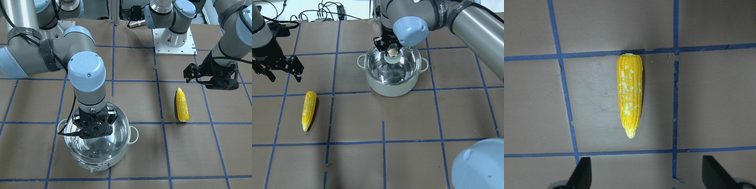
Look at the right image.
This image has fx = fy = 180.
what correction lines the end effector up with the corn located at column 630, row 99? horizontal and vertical 0.6 in left, then 1.1 in up
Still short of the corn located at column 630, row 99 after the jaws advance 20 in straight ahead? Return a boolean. False
